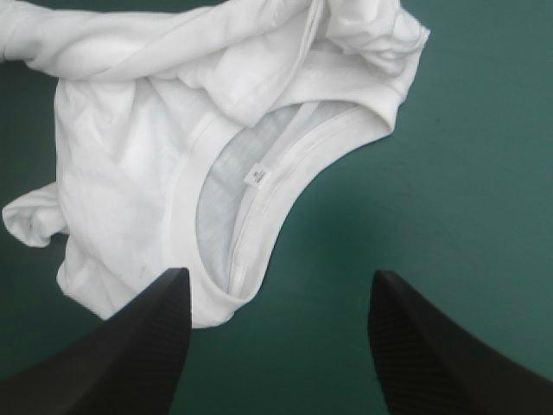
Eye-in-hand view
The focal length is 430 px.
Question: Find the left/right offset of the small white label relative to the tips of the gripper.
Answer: left: 1.2 centimetres

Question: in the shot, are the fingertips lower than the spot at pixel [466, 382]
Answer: no

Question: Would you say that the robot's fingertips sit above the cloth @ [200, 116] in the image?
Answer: no

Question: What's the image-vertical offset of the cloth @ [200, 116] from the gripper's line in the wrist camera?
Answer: up: 1.5 centimetres

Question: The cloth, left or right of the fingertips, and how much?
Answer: left: 5.3 centimetres

